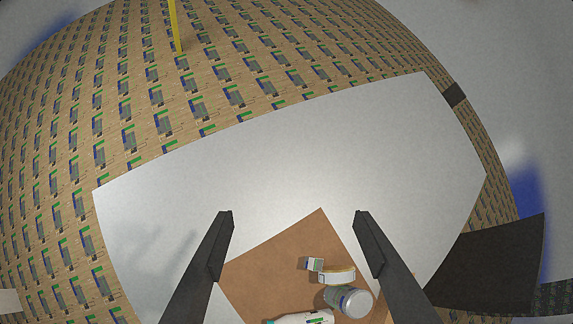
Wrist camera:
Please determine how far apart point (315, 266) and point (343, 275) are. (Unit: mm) 63
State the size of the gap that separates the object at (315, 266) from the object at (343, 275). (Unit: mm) 5
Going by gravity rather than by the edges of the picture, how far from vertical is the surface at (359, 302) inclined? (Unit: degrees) 90
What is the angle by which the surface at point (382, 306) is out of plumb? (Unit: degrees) 0
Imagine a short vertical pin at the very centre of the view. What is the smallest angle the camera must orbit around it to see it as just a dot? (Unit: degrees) 25
